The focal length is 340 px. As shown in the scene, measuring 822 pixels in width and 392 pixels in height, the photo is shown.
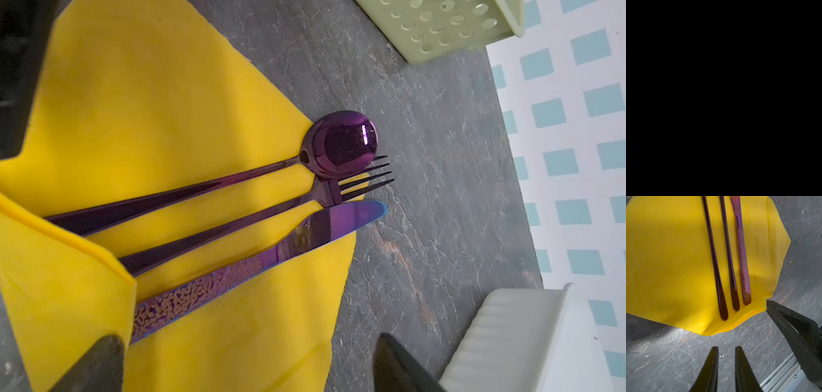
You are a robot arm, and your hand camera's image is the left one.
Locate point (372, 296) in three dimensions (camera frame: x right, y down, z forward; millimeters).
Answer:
(37, 64, 255)

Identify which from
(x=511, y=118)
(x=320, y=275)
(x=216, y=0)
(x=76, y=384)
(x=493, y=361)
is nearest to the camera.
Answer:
(x=76, y=384)

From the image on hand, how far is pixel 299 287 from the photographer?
202mm

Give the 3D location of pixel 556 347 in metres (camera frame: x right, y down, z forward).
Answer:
(0.163, 0.096, 0.286)

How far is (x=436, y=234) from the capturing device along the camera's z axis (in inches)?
12.97

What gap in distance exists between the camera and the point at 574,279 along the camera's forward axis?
531 mm

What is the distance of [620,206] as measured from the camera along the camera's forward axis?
19.10 inches

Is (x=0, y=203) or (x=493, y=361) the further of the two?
(x=493, y=361)

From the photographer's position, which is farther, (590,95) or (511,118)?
(511,118)

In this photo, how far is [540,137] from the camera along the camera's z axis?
1.679 ft

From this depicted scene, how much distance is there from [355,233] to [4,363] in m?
0.195

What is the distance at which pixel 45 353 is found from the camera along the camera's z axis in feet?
0.334

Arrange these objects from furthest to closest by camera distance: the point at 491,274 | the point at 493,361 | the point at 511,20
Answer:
the point at 491,274 → the point at 493,361 → the point at 511,20

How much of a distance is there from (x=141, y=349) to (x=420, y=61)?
301 millimetres

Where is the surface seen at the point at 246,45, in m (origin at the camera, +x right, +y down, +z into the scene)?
(-0.040, -0.084, 0.194)

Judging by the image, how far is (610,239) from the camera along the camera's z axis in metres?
0.499

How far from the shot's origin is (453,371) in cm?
29.5

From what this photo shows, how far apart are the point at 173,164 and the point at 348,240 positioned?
129 millimetres

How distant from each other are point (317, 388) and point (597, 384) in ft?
1.043

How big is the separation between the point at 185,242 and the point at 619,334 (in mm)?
576

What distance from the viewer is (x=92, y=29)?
12.7 centimetres

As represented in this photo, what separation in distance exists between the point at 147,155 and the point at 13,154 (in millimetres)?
77
